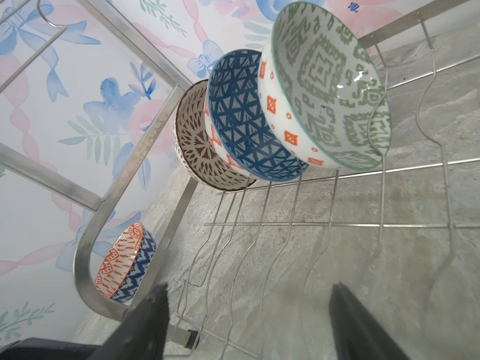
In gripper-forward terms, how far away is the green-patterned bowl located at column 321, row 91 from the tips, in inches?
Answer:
around 6 in
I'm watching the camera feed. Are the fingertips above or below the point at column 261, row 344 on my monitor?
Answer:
above
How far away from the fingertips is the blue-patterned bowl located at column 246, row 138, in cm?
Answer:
around 13 cm
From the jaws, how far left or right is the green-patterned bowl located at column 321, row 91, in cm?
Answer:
right: 7 cm
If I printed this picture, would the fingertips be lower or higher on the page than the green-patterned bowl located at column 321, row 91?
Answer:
lower
